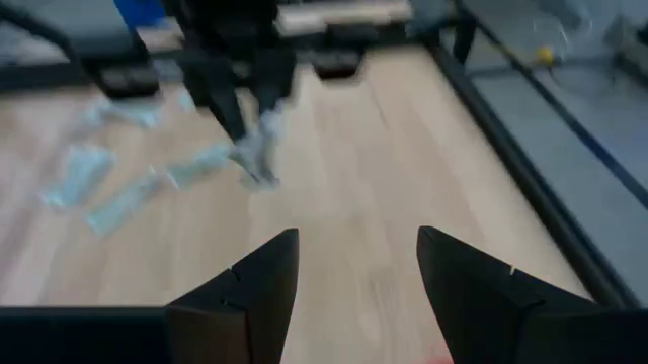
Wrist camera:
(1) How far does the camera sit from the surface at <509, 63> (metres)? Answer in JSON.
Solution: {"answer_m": 2.053}
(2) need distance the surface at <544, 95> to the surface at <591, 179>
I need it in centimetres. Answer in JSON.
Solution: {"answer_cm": 61.9}
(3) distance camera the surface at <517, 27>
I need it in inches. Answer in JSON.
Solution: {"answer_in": 92.0}
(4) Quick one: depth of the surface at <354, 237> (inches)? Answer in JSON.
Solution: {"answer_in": 13.1}
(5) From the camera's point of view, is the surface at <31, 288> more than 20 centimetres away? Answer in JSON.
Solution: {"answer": true}
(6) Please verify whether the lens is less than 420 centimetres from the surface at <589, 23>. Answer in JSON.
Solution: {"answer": true}
